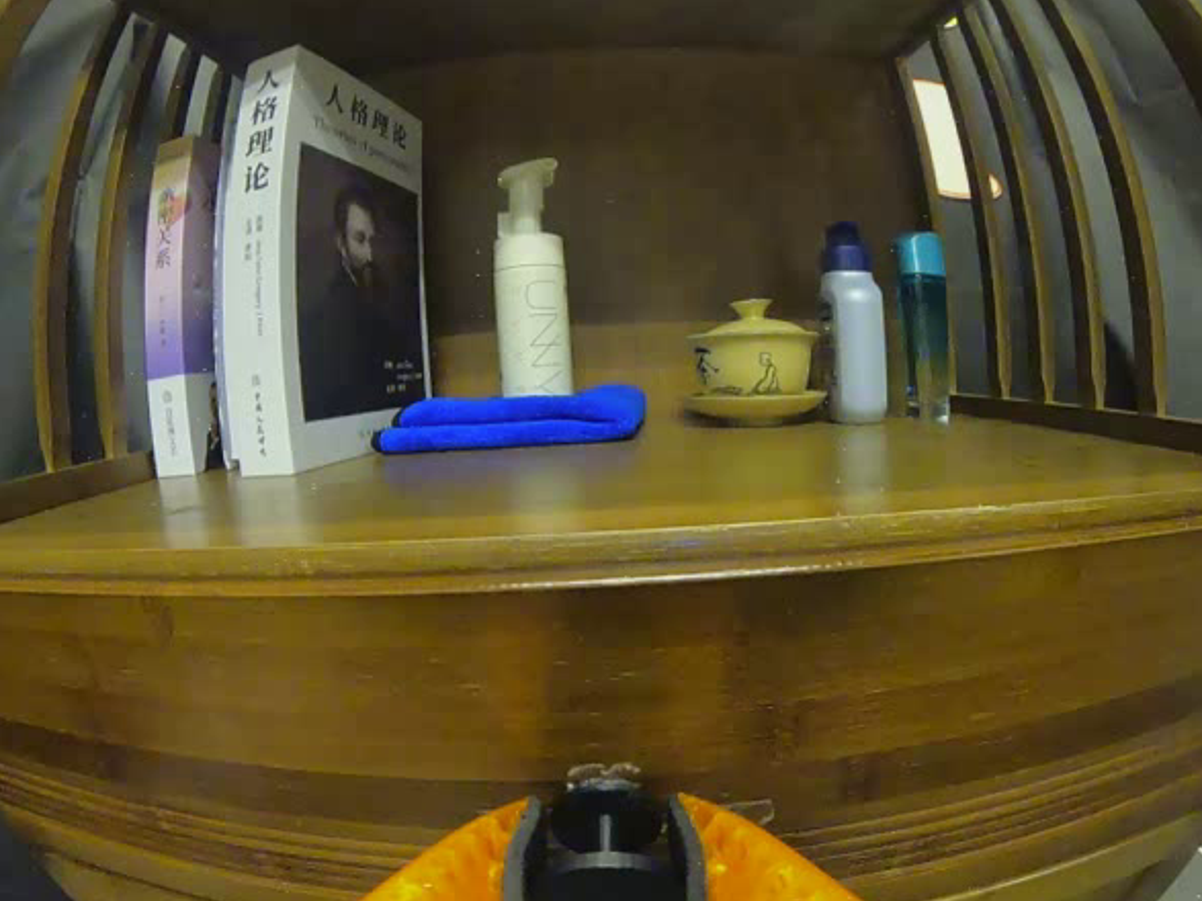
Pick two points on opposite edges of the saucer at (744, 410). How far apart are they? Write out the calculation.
Actual span ≈ 7.4 cm
Edge pixels: (691, 410), (818, 406)
Span in pixels = √((818 − 691)² + (410 − 406)²) = 127 px
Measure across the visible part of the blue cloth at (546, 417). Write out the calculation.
Actual span ≈ 13.7 cm
Edge pixels: (388, 428), (644, 411)
Span in pixels = √((644 − 388)² + (428 − 411)²) = 257 px
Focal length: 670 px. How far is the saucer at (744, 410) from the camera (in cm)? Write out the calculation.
Distance from the camera = focal length × actual span / span in pixels = 670 × 7.4 / 127 = 39.0 cm
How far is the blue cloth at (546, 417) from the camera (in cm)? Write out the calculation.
Distance from the camera = focal length × actual span / span in pixels = 670 × 13.7 / 257 = 35.7 cm
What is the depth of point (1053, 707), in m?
0.15
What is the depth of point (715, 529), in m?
0.15
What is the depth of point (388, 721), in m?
0.15
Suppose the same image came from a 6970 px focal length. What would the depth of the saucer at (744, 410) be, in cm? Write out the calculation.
Distance from the camera = focal length × actual span / span in pixels = 6970 × 7.4 / 127 = 406.1 cm
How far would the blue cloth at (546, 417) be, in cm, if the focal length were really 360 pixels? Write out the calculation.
Distance from the camera = focal length × actual span / span in pixels = 360 × 13.7 / 257 = 19.2 cm
